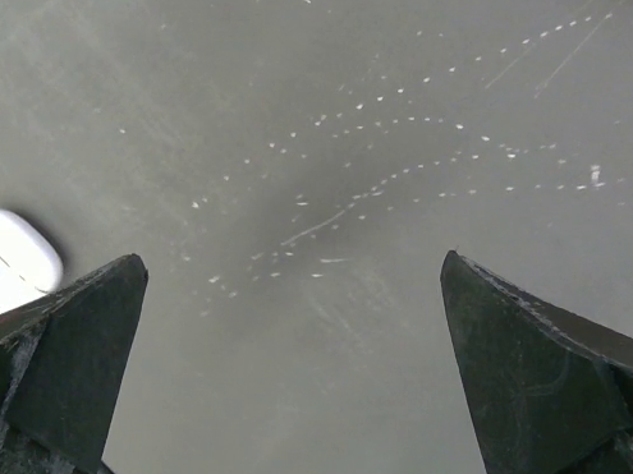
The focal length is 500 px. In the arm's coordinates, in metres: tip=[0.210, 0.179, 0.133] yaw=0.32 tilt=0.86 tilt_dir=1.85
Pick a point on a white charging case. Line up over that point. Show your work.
White charging case: pixel (0, 263)
Spot straight below the gripper: (285, 232)
Offset right in the image ≈ -0.139 m
Offset up in the image ≈ -0.014 m
Image right, in the arm's axes = (cos(yaw), sin(yaw)) = (cos(0.32), sin(0.32)) = (0.949, 0.315)
Image up, in the arm's axes = (-sin(yaw), cos(yaw)) = (-0.315, 0.949)
Move = offset right × image right + offset up × image up = -0.139 × (0.949, 0.315) + (-0.014) × (-0.315, 0.949) = (-0.128, -0.057) m
Target = tip + move = (0.210, 0.179) + (-0.128, -0.057) = (0.082, 0.122) m
Distance to move = √((-0.128)² + (-0.057)²) = 0.140 m
Already lined up (within 0.02 m)? 0.140 ≥ 0.02, so no
